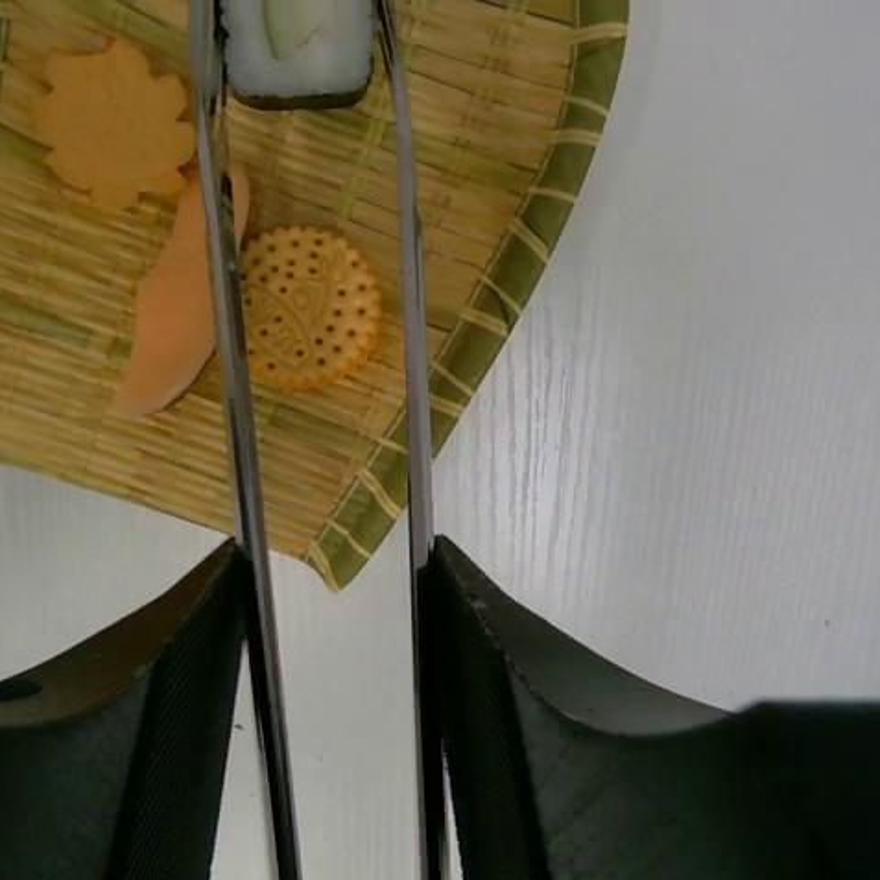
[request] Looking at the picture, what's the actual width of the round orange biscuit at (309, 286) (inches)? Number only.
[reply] 1.5
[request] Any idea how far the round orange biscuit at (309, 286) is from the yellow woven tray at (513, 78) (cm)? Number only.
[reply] 8.1
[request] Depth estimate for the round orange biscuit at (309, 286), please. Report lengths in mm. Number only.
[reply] 208
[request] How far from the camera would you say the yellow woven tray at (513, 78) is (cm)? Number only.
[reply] 20.0
